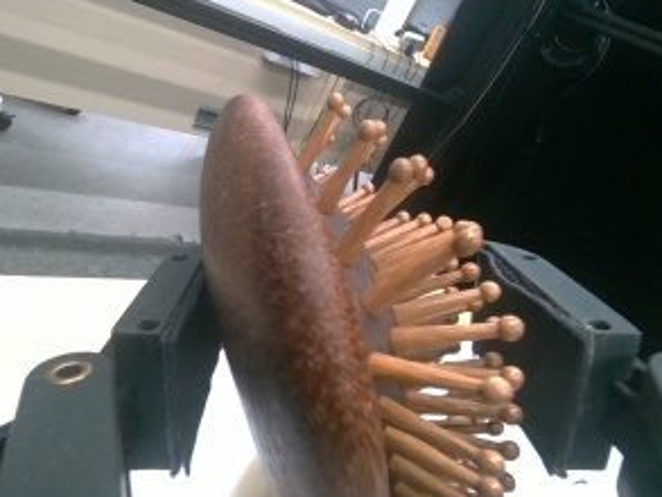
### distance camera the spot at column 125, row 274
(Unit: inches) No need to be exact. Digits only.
50

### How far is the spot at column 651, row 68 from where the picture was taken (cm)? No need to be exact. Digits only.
117

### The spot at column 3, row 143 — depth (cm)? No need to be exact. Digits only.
146

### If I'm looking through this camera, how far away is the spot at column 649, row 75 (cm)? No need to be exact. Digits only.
117

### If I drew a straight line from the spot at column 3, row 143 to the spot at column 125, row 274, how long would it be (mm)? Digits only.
656

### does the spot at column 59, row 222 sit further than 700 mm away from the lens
yes

